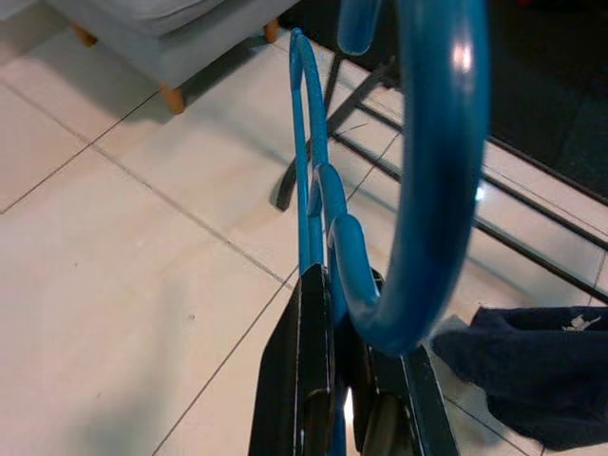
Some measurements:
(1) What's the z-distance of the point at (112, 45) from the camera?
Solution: ~77.9 cm
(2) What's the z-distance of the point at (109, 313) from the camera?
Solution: ~72.2 cm
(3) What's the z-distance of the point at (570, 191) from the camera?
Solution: ~92.9 cm
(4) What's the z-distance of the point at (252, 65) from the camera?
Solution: ~105.7 cm
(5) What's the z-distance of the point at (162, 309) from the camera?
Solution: ~73.2 cm
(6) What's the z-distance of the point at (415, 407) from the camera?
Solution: ~6.2 cm
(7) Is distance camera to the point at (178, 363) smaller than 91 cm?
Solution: yes
